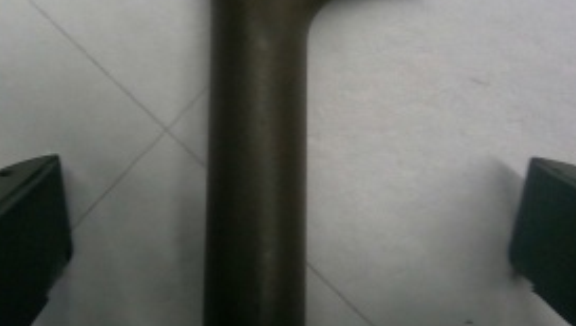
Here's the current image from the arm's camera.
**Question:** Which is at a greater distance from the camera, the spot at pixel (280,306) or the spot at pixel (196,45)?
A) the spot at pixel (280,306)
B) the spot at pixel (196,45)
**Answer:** B

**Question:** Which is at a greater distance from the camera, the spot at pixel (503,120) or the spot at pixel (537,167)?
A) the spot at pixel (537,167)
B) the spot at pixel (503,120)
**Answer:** B

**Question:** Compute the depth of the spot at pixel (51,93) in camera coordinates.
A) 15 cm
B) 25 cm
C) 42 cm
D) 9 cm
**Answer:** D

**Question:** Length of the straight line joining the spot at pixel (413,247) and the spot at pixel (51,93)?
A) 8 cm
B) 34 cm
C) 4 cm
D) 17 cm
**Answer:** A

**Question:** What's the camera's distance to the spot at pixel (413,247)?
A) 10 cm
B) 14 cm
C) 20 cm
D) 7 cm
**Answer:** A

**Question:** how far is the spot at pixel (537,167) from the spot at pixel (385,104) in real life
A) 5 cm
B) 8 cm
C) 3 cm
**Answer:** C

